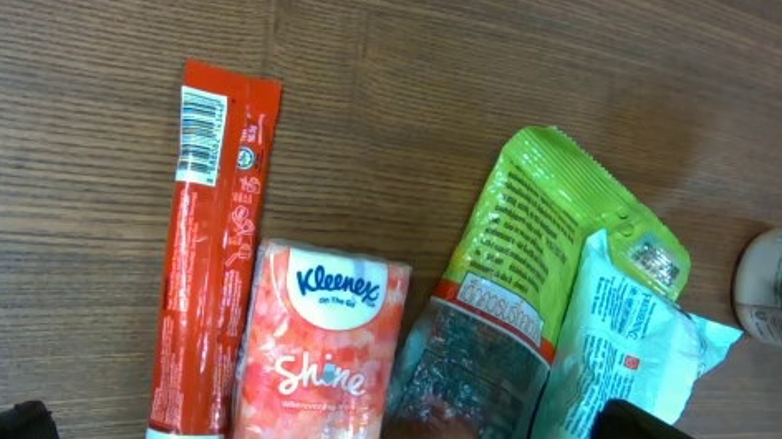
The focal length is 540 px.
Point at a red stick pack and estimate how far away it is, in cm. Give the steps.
Location: (229, 115)
Edges: (161, 285), (246, 296)
Size in the image = sqrt((246 - 161)**2 + (296 - 285)**2) = 86 px
Real size ~ 2.9 cm
Depth = focal length * real size / size in the image = 540 * 2.9 / 86 = 18.2 cm
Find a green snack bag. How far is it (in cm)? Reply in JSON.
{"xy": [471, 365], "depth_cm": 20.6}
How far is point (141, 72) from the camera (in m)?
0.181
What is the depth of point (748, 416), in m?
0.317
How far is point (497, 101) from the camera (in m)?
0.234
